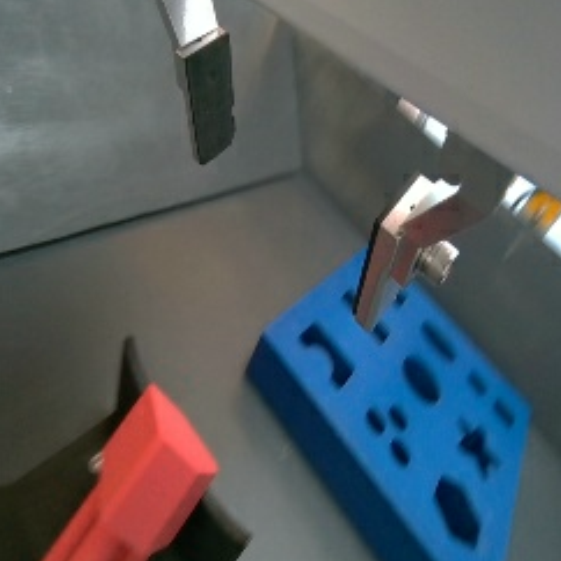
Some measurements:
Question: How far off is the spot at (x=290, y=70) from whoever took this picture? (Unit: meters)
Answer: Roughly 0.600 meters

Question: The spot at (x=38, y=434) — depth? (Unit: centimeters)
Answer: Roughly 24.5 centimeters

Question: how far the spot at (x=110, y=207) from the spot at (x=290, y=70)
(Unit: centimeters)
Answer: Roughly 36.2 centimeters

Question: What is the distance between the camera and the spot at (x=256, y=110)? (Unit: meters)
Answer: Roughly 0.540 meters

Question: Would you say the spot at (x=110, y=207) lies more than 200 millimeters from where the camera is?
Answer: Yes

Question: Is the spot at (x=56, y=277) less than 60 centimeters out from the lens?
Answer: Yes

